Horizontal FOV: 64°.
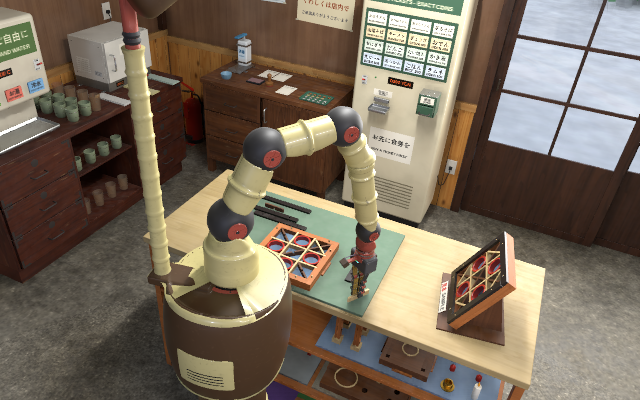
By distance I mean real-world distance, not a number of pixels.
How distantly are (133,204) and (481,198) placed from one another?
2.504 metres

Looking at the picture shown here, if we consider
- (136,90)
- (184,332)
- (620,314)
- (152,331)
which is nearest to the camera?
(136,90)

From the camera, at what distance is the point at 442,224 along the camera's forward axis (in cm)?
369.0

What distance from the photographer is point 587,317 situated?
3015mm

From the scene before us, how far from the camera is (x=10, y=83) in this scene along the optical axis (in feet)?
8.336

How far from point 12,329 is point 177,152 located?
5.410 ft

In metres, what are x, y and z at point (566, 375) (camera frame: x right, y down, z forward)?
(1.278, 0.910, 2.657)

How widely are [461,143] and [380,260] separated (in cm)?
181.0

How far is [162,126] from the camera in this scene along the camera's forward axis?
141.12 inches

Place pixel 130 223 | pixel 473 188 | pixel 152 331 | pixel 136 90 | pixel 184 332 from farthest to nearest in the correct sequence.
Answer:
pixel 473 188 > pixel 130 223 > pixel 152 331 > pixel 184 332 > pixel 136 90

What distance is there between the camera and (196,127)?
433.7 centimetres

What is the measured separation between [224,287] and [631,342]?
2538 millimetres

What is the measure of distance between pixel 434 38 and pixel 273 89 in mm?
1173

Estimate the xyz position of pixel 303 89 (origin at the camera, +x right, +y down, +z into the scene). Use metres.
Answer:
(-0.115, -0.771, 3.573)

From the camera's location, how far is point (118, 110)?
313.2cm

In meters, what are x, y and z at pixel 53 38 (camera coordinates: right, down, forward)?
(-1.685, -1.021, 3.240)

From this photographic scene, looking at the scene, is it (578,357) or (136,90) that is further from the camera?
(578,357)

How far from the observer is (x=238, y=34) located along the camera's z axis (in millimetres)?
3893

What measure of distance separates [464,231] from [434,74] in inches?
47.64

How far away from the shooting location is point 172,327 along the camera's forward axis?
1.395 m

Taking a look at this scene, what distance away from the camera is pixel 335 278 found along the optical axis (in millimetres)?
1930

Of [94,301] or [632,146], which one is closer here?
[94,301]

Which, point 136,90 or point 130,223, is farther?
point 130,223
